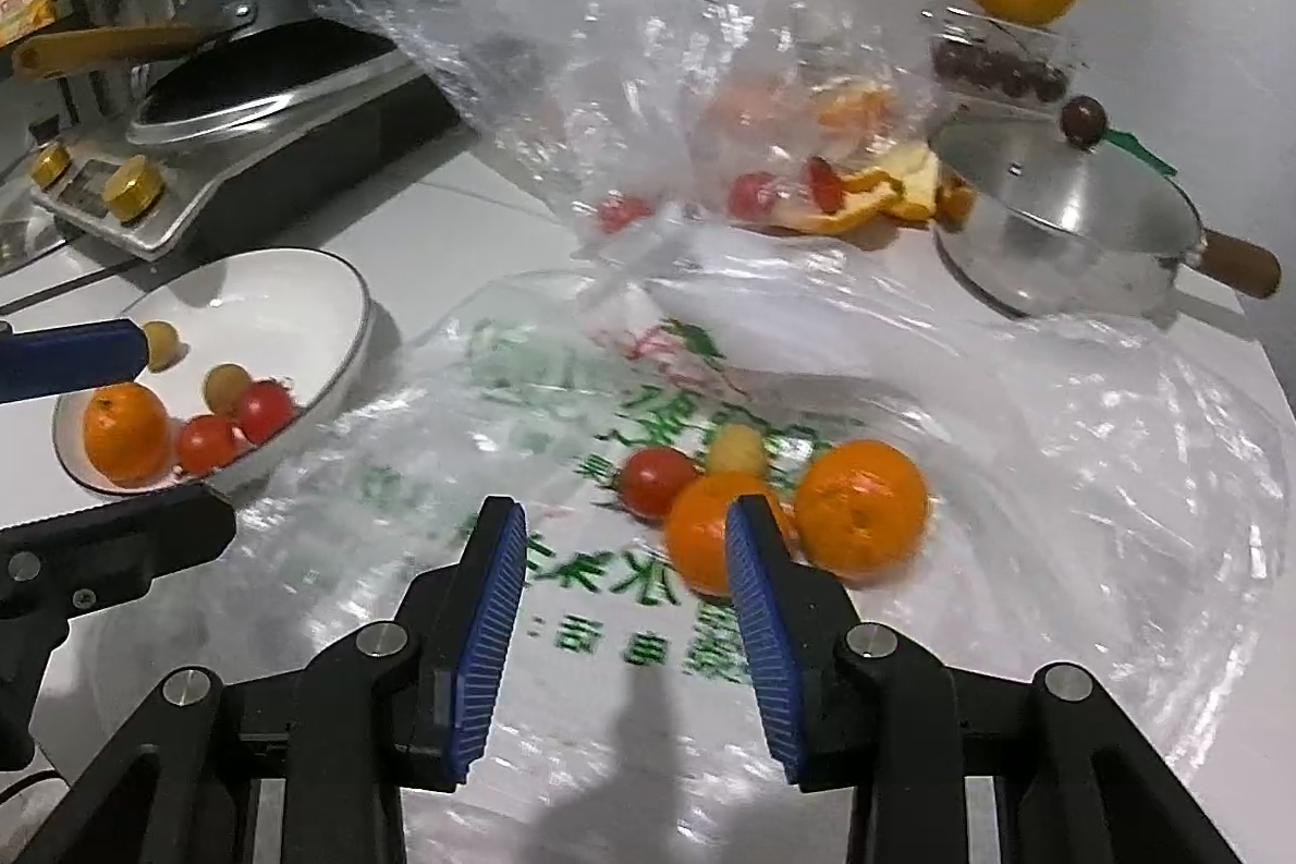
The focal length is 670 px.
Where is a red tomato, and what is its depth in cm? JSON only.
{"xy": [655, 481], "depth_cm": 21.7}
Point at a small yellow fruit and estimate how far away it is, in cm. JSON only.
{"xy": [734, 447], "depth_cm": 22.7}
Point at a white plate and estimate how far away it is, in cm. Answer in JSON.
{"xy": [331, 288], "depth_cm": 31.6}
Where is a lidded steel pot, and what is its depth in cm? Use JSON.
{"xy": [1058, 236], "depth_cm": 26.5}
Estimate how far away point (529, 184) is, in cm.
44.7
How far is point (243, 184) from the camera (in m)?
0.336
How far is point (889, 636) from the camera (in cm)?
7.5
